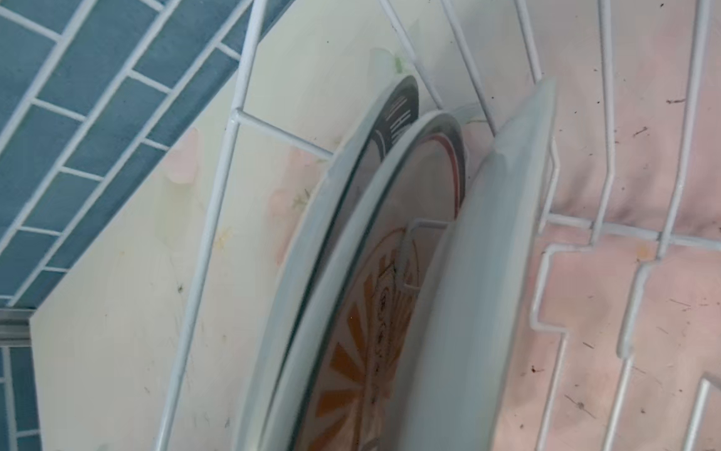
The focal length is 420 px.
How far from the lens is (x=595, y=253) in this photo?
186mm

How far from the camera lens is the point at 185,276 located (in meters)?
0.393

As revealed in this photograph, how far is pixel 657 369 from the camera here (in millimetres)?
160

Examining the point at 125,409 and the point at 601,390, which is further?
the point at 125,409

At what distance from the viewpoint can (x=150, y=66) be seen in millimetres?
414

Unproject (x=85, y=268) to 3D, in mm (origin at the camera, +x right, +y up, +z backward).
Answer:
(-282, -46, -508)

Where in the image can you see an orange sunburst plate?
(368, 364)

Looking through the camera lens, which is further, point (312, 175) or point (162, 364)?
point (162, 364)

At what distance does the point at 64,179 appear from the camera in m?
0.476

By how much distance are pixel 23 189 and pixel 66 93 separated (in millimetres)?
118

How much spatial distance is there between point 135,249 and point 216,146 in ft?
0.442

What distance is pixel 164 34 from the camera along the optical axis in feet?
1.303

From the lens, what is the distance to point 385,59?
11.67 inches

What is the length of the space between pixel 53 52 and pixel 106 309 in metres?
0.217

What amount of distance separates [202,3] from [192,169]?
0.126 meters

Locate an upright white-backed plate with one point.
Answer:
[471,344]

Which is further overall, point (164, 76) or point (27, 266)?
point (27, 266)

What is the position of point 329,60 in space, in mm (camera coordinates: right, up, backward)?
(-19, 111, -331)

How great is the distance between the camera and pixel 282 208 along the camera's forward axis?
333mm
